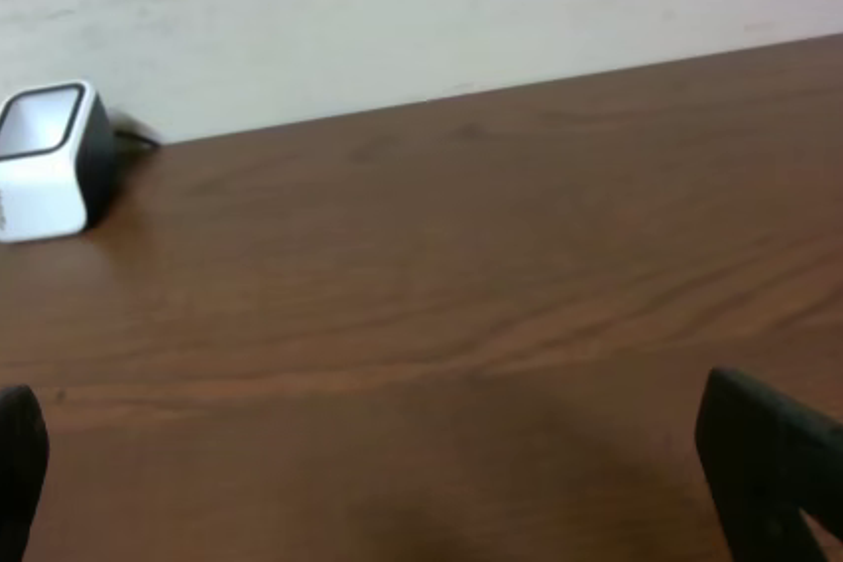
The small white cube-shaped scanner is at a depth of forty-seven centimetres.
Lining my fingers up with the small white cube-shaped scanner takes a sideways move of twenty-three centimetres to the left.
